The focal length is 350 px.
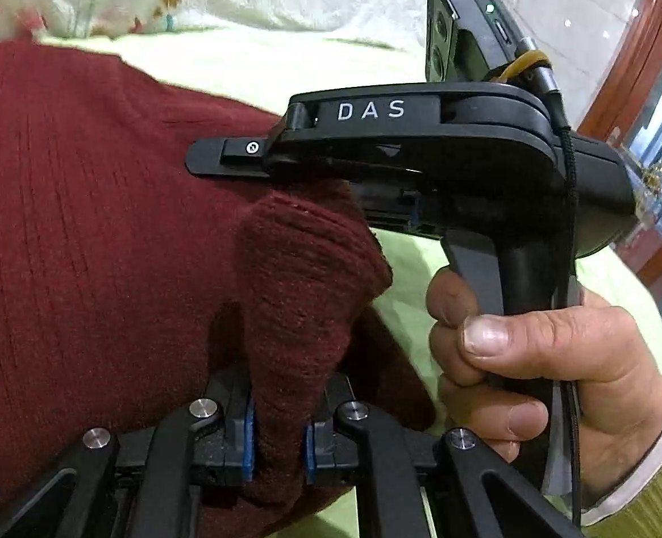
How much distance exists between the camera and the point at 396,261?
22.6 cm

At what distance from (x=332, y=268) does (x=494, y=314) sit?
0.07m

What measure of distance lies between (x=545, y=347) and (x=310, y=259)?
0.253 feet

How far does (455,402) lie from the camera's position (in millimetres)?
122

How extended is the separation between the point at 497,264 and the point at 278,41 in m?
0.39

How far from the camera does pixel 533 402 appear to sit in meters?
0.10

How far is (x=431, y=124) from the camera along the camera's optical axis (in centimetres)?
8.0

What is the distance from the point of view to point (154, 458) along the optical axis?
0.191ft

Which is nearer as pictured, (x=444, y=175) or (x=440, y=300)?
(x=444, y=175)

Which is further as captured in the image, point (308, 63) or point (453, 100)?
point (308, 63)

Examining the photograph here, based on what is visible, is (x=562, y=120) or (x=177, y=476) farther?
(x=562, y=120)

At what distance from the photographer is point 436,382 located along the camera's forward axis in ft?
0.58

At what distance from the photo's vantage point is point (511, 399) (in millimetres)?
106

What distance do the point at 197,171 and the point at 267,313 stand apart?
3.75 inches

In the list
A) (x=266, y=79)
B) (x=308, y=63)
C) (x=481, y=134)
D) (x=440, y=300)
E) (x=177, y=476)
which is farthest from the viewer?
(x=308, y=63)

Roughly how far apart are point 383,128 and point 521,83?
0.06m

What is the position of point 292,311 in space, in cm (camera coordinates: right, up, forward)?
(-0.8, -0.9, 7.5)

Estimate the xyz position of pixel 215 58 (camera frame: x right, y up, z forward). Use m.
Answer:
(-0.104, 0.202, 0.277)

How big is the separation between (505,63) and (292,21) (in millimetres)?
403

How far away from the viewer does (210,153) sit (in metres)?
0.14

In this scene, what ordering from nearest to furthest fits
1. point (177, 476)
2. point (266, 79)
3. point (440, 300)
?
1. point (177, 476)
2. point (440, 300)
3. point (266, 79)

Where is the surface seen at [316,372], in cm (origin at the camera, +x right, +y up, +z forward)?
(-0.3, -2.4, 7.8)

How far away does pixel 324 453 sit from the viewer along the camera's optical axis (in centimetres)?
7.2
